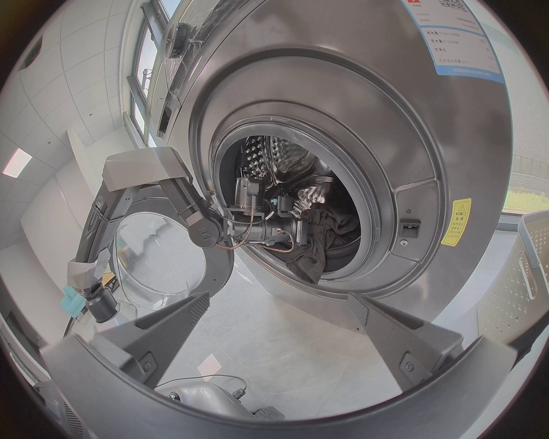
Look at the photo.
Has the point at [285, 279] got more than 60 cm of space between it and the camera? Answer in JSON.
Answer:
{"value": false}
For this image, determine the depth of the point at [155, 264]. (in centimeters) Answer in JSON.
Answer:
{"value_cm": 36.0}
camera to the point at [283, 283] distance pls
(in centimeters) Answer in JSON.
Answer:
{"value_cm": 43.8}
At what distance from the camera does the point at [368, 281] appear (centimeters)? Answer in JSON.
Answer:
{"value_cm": 21.3}
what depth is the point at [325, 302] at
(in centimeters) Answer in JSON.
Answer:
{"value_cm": 34.8}
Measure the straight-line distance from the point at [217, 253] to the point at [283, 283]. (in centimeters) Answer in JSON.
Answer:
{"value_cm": 22.0}
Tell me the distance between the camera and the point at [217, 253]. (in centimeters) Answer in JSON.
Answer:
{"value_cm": 40.1}
